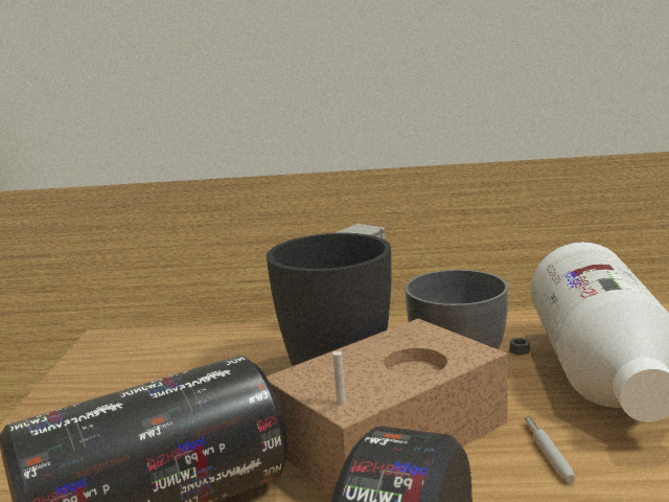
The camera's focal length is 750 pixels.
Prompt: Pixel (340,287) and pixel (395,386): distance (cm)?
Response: 7.9 cm

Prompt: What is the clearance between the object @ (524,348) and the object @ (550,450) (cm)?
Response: 9.0 cm

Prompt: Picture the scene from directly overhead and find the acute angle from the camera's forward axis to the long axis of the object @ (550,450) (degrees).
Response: 5 degrees

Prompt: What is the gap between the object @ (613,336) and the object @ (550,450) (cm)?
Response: 3.2 cm

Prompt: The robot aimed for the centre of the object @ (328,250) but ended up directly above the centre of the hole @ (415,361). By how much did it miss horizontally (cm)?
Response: 9.1 cm

